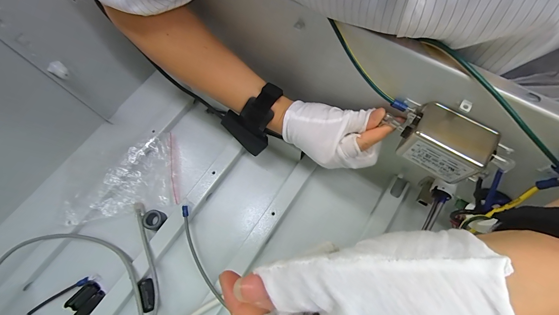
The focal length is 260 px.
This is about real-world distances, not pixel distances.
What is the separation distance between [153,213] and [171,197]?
0.035 metres

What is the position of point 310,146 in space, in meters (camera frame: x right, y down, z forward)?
(0.035, -0.013, 0.302)

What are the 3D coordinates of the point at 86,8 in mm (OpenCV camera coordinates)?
(-252, -194, 345)

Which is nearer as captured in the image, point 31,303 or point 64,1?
point 64,1

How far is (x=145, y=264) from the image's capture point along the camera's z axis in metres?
0.364

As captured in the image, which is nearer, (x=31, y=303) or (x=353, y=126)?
(x=353, y=126)

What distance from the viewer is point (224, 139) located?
0.429 m

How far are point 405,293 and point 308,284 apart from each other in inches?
1.44

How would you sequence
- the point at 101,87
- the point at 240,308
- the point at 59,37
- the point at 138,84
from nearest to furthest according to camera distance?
1. the point at 240,308
2. the point at 59,37
3. the point at 101,87
4. the point at 138,84

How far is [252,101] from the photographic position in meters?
0.312

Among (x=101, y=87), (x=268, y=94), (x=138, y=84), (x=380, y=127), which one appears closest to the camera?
(x=380, y=127)

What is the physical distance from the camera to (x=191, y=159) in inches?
16.53

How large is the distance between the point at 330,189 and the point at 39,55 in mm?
429

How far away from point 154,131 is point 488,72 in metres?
0.436

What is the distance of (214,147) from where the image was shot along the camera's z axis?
424 mm

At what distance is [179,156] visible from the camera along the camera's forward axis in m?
0.423

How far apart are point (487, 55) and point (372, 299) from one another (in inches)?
8.06

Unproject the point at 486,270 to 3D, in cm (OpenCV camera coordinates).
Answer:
(7.8, 4.2, 9.9)

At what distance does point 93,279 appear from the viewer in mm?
363

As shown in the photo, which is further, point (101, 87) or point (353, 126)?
point (101, 87)

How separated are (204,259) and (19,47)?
1.122 feet

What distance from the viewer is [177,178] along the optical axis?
41.2 centimetres

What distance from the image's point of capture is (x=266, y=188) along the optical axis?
1.318 ft
